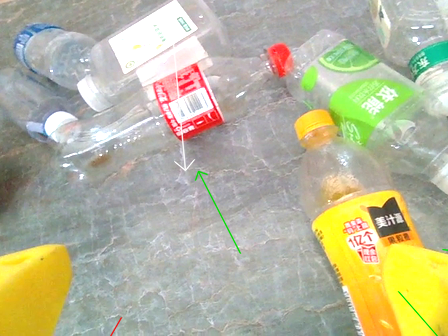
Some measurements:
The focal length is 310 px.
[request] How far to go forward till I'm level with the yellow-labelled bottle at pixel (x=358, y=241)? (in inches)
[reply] approx. 2.8 inches
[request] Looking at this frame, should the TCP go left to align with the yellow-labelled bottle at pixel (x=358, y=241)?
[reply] no
